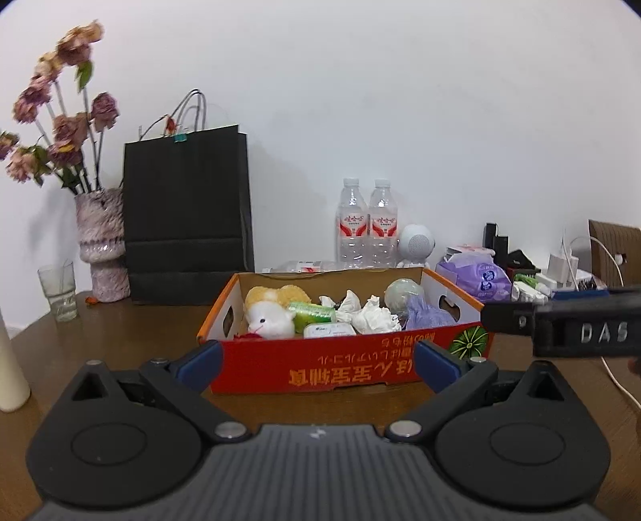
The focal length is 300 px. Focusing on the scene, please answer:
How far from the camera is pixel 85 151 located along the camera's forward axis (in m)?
0.521

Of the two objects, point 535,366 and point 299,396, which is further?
point 299,396

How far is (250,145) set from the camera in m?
0.581

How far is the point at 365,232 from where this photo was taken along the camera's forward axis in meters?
0.596

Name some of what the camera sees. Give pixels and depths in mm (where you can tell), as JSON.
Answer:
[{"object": "black paper bag", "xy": [186, 216], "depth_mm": 497}, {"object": "glass", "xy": [57, 294]}, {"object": "plush toy", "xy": [270, 310], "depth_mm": 391}]

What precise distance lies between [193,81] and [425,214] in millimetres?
611

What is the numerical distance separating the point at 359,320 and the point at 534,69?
34.86 inches

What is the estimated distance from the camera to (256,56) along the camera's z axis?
52.3 centimetres

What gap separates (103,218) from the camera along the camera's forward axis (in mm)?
479

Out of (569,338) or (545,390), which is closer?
(545,390)

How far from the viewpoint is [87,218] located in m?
0.462

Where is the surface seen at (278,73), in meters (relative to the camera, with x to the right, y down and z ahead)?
(-0.087, -0.420, 0.540)

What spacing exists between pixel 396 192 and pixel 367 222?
0.111 metres

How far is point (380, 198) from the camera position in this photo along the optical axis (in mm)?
593

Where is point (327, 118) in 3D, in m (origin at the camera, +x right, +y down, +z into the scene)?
(0.017, -0.318, 0.578)

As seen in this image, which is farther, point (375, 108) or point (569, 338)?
point (375, 108)

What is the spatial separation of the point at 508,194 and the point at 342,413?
696 mm

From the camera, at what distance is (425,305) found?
40.5 centimetres
